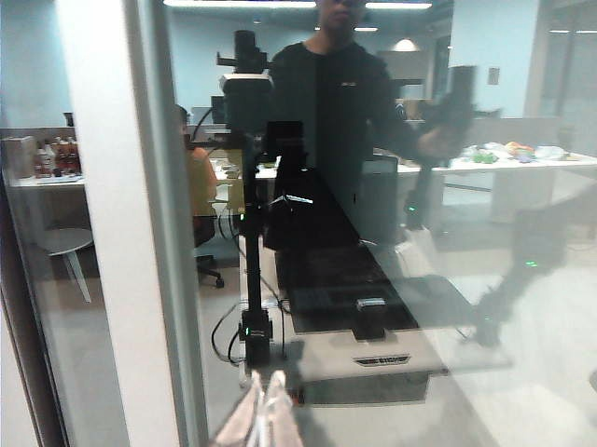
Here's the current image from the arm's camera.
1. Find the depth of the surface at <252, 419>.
The camera is 0.082 metres from the surface at <252, 419>.
